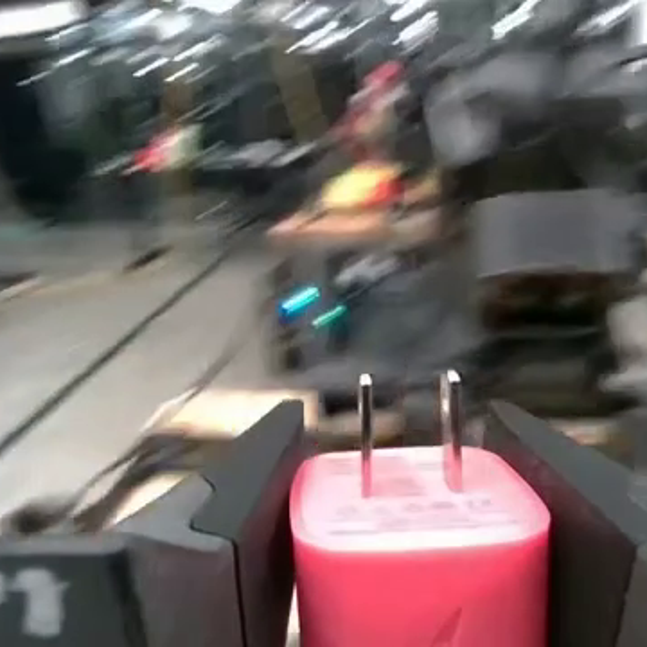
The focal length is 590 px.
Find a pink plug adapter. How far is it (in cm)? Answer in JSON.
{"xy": [421, 538], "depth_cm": 7.1}
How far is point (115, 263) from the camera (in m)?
4.84
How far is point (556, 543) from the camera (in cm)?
7.8
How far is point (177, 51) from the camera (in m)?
4.39
